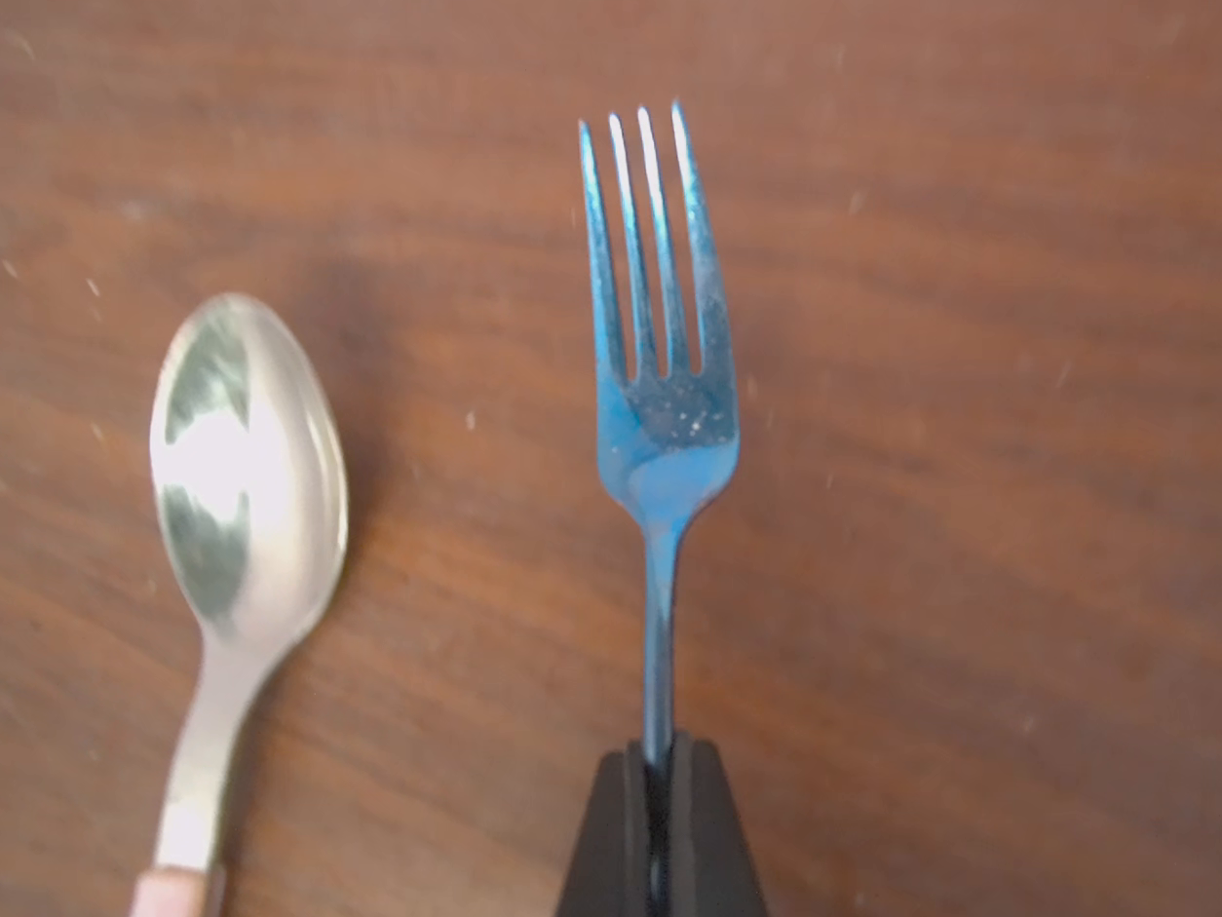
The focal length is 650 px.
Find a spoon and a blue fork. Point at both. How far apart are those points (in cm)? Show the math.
Spoon: at (241, 440), depth ~ 11.5 cm
Blue fork: at (663, 416), depth ~ 10.4 cm
Gap in the image plane ~ 7.4 cm
Depth gap = 11.5 - 10.4 = 1.1 cm
Straight-line distance = sqrt(gap in the image plane**2 + depth gap**2) = sqrt(7.4**2 + 1.1**2) = 7.5 cm
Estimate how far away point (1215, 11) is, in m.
0.125
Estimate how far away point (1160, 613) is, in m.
0.105
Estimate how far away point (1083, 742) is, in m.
0.103
